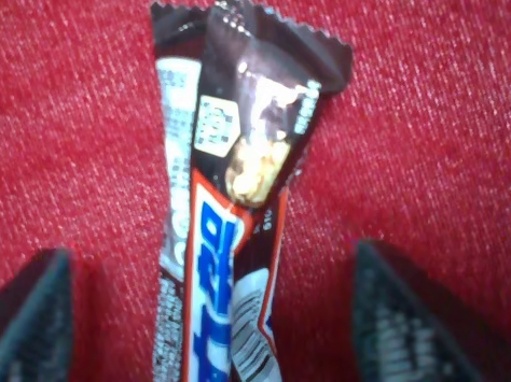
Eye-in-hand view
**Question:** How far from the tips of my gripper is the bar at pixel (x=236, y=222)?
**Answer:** About 1.7 centimeters straight-line.

